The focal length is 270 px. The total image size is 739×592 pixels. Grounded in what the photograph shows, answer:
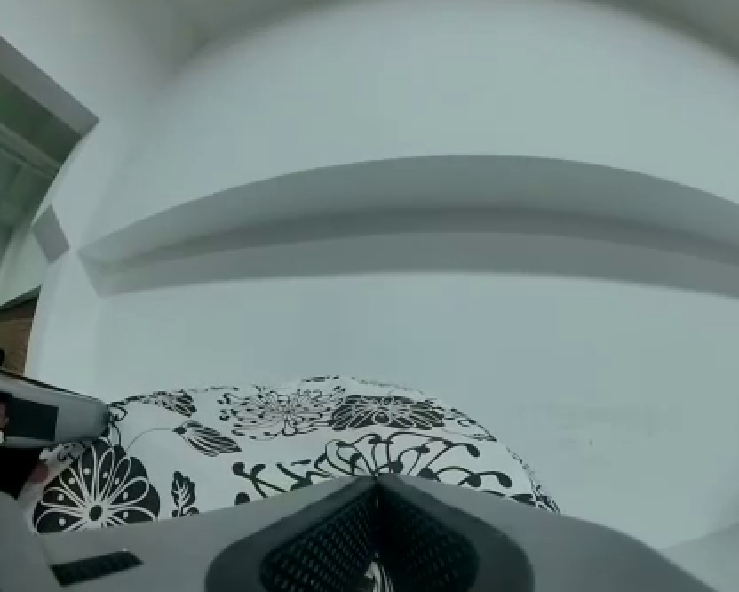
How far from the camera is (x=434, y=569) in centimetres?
5.2

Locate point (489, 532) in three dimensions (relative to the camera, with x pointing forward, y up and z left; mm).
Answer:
(47, -57, -30)

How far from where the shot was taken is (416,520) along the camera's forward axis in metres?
0.06

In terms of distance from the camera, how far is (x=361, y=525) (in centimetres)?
7.2

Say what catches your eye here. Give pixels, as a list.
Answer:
- cushion (297, 427)

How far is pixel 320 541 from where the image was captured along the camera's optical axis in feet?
0.18

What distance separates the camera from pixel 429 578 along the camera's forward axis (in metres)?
0.05

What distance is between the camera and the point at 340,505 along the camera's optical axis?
6.6 centimetres

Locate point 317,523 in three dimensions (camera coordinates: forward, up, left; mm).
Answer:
(56, -60, 15)

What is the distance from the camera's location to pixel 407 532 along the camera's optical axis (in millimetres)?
65

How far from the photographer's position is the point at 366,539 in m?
0.07

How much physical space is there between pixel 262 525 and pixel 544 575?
69 millimetres
